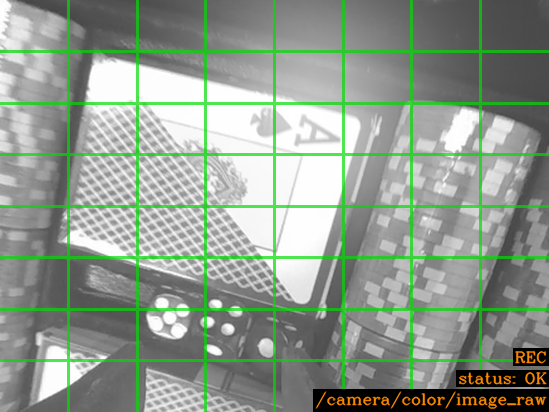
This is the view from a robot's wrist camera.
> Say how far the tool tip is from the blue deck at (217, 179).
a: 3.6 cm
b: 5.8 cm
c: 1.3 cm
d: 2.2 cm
b
